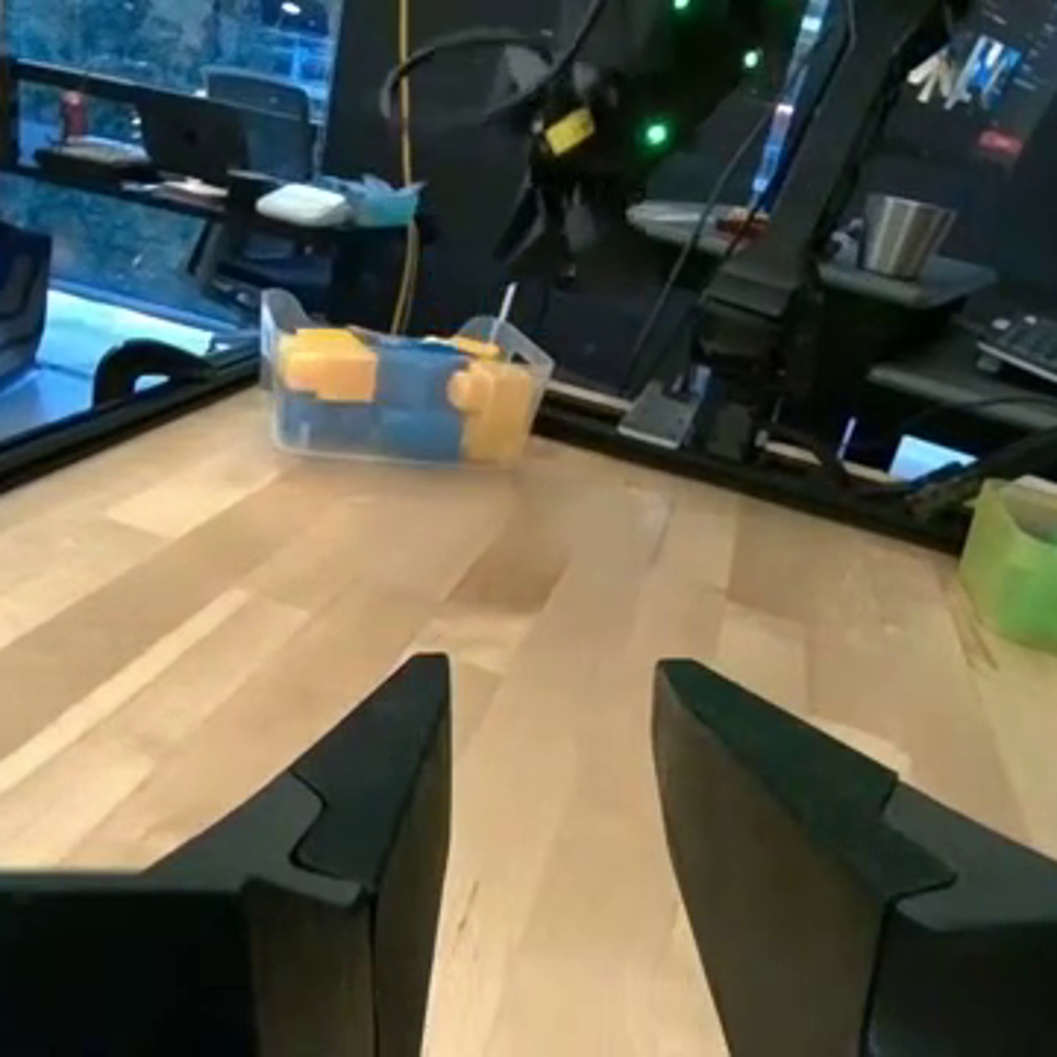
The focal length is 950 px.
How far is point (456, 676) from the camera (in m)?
0.438
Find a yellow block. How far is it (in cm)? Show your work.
Pixel: (327, 362)
Edge pixels: (280, 365), (374, 365)
Span in pixels = 374 - 280 = 94 px
Physical span ~ 6.1 cm
Depth = focal length * physical span / span in pixels = 950 * 6.1 / 94 = 61.6 cm
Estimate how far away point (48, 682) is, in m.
0.378
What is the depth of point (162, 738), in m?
0.362
